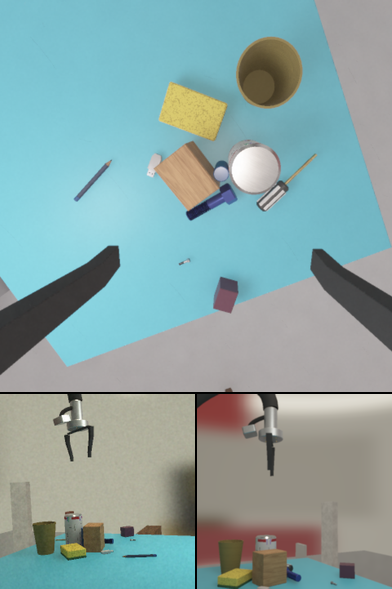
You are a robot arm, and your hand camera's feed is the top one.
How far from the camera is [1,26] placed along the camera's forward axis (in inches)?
16.70

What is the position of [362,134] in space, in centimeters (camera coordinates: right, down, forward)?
(84.5, -31.2, 120.6)

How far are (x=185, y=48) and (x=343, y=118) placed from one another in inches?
10.94

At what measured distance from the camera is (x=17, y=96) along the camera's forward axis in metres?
0.450

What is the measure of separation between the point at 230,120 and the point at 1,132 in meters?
0.395

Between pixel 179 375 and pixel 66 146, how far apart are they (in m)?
1.817

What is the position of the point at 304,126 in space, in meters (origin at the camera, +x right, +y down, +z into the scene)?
(0.180, -0.115, 0.405)

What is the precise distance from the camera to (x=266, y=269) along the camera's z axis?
479 mm

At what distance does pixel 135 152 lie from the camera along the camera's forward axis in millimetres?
450

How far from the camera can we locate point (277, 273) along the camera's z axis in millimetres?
478

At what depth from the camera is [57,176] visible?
478mm

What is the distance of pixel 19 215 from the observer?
1.665 ft

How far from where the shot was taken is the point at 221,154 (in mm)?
433

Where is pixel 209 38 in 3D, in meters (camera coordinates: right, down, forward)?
(0.022, -0.243, 0.391)

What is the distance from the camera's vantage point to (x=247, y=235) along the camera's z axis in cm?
46.5
